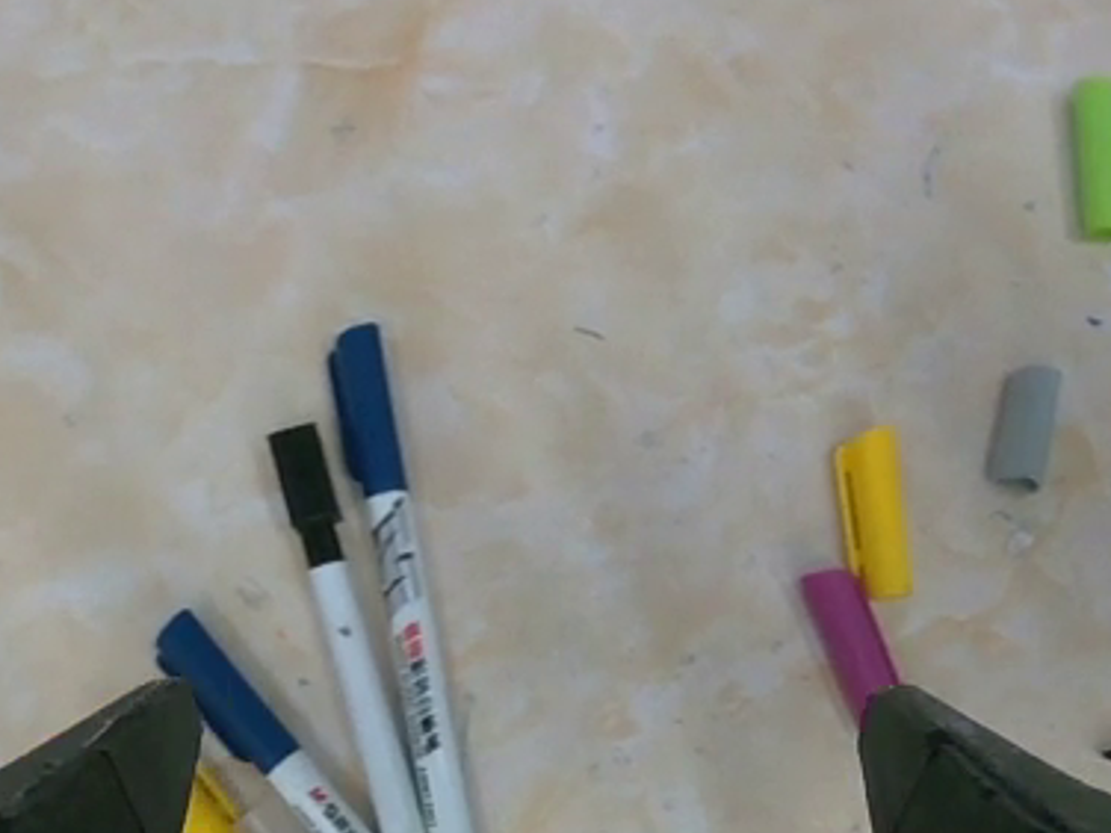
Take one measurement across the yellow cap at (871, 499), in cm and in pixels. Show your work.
True size ~ 4.0 cm
Opposite edges: (862, 435), (885, 598)
Size in pixels = sqrt((885 - 862)**2 + (598 - 435)**2) = 165 px
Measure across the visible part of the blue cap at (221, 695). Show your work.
True size ~ 4.1 cm
Opposite edges: (166, 627), (277, 764)
Size in pixels = sqrt((277 - 166)**2 + (764 - 627)**2) = 176 px
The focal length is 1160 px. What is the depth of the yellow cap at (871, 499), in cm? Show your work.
Distance = focal length * true size / size in pixels = 1160 * 4.0 / 165 = 28.1 cm
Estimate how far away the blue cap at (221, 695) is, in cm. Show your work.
Distance = focal length * true size / size in pixels = 1160 * 4.1 / 176 = 27.0 cm
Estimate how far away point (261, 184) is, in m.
0.293
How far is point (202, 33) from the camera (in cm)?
29.9
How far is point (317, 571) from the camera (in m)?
0.268
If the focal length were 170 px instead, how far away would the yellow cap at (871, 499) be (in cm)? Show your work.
Distance = focal length * true size / size in pixels = 170 * 4.0 / 165 = 4.1 cm
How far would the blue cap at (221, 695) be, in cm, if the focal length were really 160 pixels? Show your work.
Distance = focal length * true size / size in pixels = 160 * 4.1 / 176 = 3.7 cm
